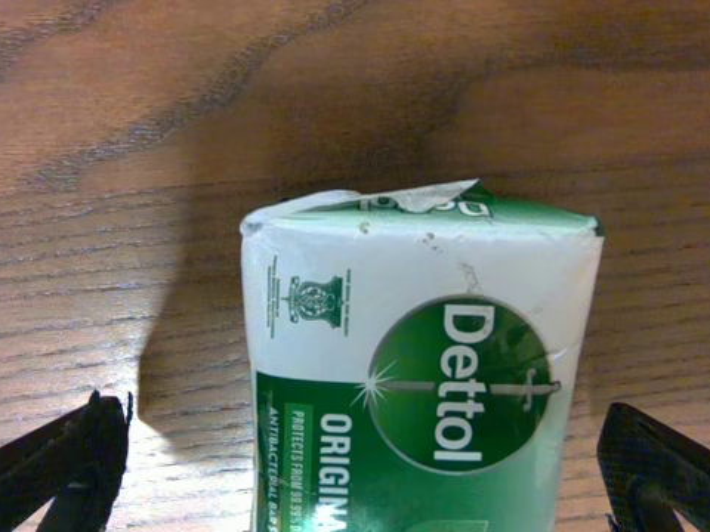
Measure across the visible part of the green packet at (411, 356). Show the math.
Physical span ≈ 5.0 cm
Endpoints: (250, 356), (577, 356)
Span in pixels = 577 - 250 = 327 px
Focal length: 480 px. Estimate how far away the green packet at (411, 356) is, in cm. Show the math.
Distance = focal length · physical span / span in pixels = 480 · 5.0 / 327 = 7.3 cm
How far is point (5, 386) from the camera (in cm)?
10.2
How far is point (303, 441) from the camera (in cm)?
7.2
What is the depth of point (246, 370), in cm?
10.1
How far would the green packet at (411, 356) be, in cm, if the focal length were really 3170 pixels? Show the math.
Distance = focal length · physical span / span in pixels = 3170 · 5.0 / 327 = 48.5 cm
